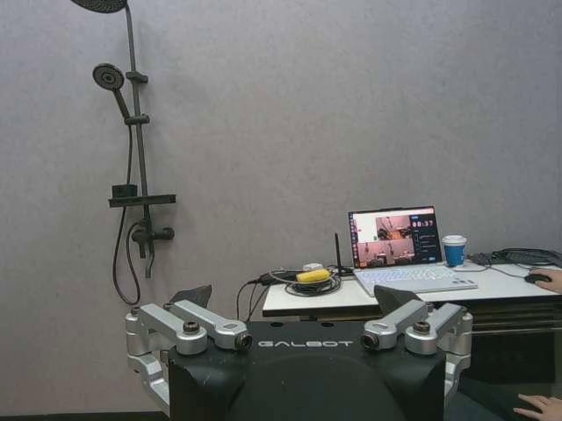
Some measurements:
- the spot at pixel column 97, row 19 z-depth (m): 1.54
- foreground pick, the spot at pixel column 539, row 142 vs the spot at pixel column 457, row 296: spot at pixel column 457, row 296
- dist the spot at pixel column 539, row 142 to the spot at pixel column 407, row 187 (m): 0.57
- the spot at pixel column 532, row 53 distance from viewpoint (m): 1.41
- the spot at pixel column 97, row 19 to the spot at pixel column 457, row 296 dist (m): 1.84
